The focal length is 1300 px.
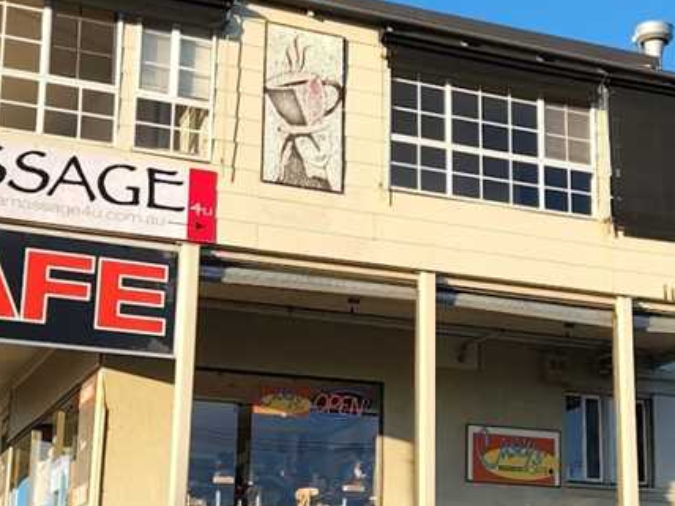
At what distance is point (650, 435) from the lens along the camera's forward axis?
19039 mm

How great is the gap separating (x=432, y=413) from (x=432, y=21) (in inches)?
220

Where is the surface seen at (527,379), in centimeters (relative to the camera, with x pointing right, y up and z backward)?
(272, -181, -1847)

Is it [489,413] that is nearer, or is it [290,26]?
[290,26]

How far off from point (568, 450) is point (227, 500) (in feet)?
17.1

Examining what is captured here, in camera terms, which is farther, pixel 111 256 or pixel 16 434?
pixel 16 434

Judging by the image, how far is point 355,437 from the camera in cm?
1733

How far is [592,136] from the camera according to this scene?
16308mm

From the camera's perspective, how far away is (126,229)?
1361cm

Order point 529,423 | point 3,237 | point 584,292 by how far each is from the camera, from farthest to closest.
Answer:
point 529,423, point 584,292, point 3,237

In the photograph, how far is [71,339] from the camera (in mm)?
13123

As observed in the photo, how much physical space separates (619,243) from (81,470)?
723cm

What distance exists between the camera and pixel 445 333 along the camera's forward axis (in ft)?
58.3

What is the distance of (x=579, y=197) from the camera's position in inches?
635

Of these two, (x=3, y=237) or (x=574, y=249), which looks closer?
(x=3, y=237)

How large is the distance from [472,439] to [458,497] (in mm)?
839

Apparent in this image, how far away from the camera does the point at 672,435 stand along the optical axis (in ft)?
63.0

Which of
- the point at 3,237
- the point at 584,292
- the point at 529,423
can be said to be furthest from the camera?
the point at 529,423

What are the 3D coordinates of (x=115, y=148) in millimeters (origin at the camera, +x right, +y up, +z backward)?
(-2308, 1083, -13891)

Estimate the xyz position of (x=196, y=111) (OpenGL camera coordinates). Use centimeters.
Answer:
(-154, 156, -1454)

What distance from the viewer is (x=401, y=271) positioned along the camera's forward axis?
1478 cm

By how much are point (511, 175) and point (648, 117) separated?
206 cm

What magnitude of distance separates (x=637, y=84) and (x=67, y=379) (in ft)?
27.7
